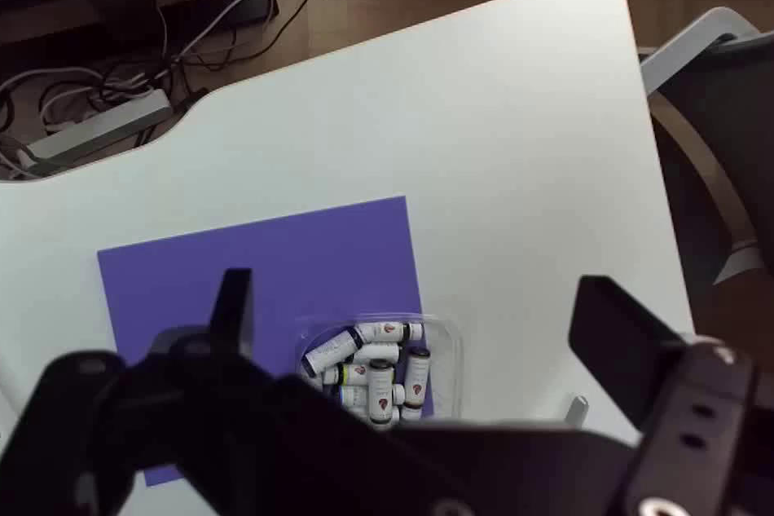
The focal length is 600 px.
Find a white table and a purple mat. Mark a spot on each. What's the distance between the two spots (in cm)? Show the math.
White table: pixel (513, 174), depth ≈ 66.9 cm
Purple mat: pixel (310, 271), depth ≈ 63.3 cm
Gap across the image ≈ 25.2 cm
Depth gap = 66.9 - 63.3 = 3.6 cm
Total distance = sqrt(gap across the image^2 + depth gap^2) = sqrt(25.2^2 + 3.6^2) = 25.5 cm
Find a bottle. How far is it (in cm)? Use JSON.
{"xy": [380, 394], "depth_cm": 62.6}
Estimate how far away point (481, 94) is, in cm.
64.9
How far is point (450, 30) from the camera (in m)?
0.63
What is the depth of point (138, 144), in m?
1.34
